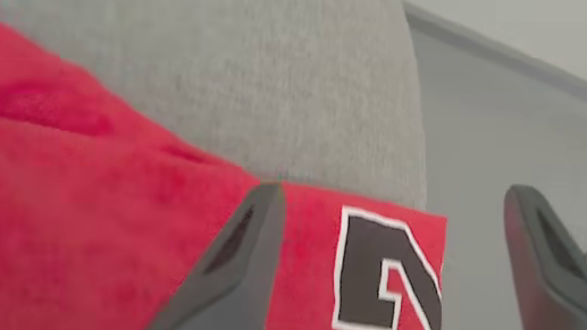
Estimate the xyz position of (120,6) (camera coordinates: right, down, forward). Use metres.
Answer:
(-0.075, -0.069, 0.254)

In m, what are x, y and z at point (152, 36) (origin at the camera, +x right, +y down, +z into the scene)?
(-0.061, -0.056, 0.255)

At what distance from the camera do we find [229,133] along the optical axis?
25.4cm

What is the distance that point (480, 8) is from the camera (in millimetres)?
687

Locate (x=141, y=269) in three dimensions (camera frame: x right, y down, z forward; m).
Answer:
(-0.045, 0.031, 0.183)

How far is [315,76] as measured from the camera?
0.954ft

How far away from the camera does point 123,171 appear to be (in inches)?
7.84

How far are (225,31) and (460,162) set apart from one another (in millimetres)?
564

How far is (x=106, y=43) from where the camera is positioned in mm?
244

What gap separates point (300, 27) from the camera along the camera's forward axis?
0.299m

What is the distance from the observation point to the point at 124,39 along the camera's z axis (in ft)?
0.816

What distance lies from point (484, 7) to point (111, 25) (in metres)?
0.557

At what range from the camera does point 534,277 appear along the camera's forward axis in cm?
8.7

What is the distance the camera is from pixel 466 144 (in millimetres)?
783
